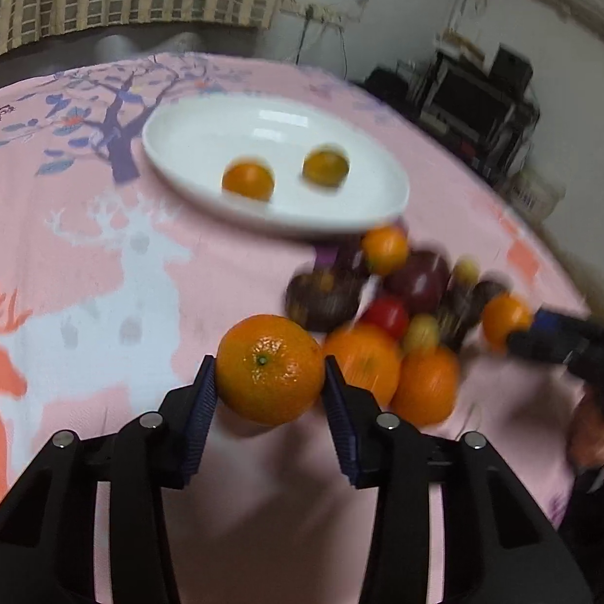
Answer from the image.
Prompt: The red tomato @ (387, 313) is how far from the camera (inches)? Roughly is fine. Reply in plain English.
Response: Around 6 inches.

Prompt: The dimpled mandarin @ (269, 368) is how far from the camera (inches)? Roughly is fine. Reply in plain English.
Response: Around 4 inches.

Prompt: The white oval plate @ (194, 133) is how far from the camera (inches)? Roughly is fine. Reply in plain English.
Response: Around 11 inches.

